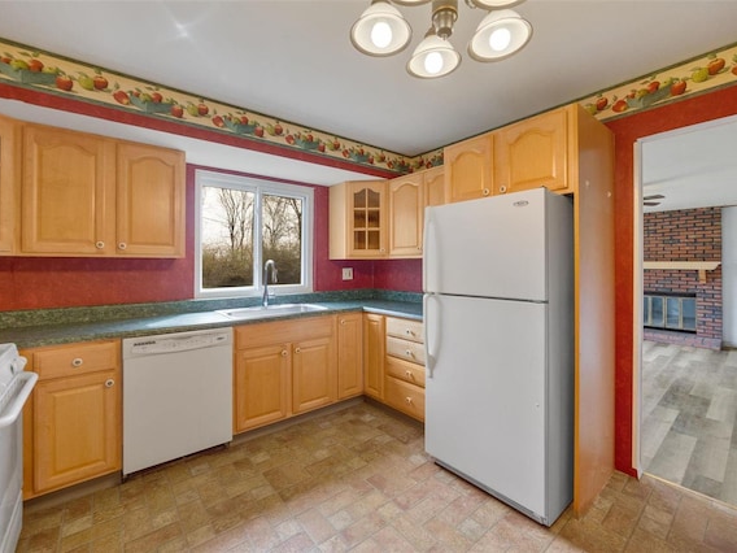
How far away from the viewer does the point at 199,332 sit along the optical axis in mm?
2205

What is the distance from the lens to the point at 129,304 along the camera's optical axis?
2.47 meters

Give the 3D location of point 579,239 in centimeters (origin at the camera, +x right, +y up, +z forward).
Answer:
(106, 19, 171)

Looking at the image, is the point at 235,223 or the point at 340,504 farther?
the point at 235,223

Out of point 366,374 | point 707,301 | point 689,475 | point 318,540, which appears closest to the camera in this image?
point 318,540

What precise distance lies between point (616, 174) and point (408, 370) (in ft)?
6.23

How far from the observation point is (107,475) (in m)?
1.98

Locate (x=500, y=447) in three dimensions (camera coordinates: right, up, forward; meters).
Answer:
(0.70, -0.90, 1.82)

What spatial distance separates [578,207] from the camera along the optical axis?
1720mm

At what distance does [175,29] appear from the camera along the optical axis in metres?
1.58

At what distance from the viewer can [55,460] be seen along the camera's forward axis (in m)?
1.81

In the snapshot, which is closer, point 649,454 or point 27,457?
point 27,457

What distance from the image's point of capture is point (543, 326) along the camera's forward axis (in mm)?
1632

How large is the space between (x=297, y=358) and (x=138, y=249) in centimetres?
131

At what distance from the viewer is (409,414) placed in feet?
8.83

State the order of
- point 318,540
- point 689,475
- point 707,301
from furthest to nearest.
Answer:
1. point 707,301
2. point 689,475
3. point 318,540

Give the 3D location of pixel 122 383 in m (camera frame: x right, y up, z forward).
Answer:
(-1.39, -0.61, 1.97)

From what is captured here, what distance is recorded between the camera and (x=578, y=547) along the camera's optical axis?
1.55 meters

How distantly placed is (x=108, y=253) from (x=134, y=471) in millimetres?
1316

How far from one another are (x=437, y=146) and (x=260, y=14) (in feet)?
6.54

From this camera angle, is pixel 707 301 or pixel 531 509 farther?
pixel 707 301

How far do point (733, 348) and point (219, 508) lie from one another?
24.3 ft

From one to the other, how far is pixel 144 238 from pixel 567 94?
286 centimetres
